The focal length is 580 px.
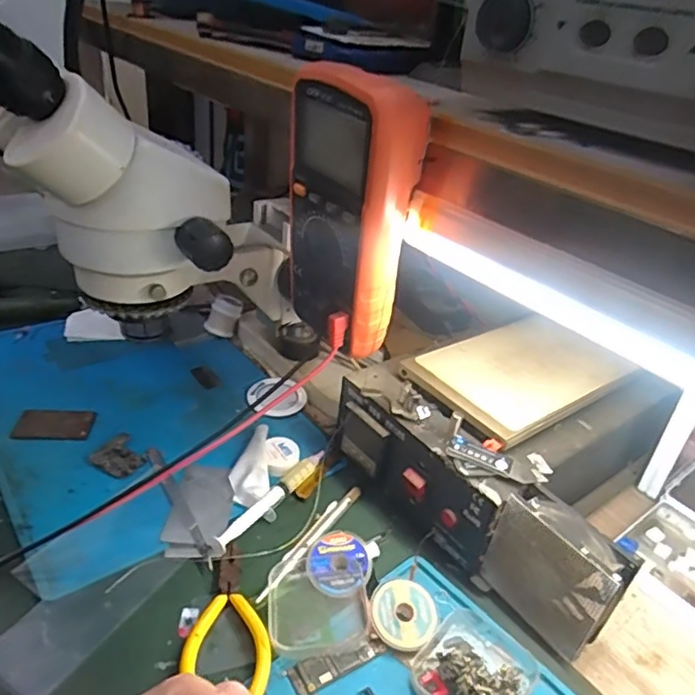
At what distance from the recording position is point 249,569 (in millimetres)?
409

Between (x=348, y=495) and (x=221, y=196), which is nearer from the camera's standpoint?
(x=221, y=196)

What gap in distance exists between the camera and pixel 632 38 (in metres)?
0.260

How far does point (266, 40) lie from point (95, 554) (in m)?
0.449

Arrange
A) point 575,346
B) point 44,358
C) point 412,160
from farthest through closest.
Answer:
1. point 44,358
2. point 575,346
3. point 412,160

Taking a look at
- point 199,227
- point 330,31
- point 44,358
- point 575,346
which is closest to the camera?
point 199,227

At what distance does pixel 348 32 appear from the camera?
0.459 meters

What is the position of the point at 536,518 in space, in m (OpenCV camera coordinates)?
(0.119, 0.107, 0.364)

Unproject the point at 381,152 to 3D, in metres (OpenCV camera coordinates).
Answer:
(0.019, -0.108, 0.323)

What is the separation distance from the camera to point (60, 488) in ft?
1.487

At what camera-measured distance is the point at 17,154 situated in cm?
35.7

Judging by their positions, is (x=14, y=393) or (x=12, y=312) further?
(x=12, y=312)

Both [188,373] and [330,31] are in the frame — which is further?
[188,373]

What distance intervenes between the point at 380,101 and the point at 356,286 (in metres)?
0.113

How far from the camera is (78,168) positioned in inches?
14.12

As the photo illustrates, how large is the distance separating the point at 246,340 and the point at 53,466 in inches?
9.80

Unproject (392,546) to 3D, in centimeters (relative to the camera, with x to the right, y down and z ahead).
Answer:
(3.4, 15.2, 44.2)

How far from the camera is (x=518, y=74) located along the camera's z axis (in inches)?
12.43

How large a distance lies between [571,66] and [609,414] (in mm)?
288

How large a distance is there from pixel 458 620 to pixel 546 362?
0.225 meters

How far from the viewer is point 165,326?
25.64 inches

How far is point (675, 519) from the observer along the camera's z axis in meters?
0.500

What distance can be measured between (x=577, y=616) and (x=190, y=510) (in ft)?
0.917
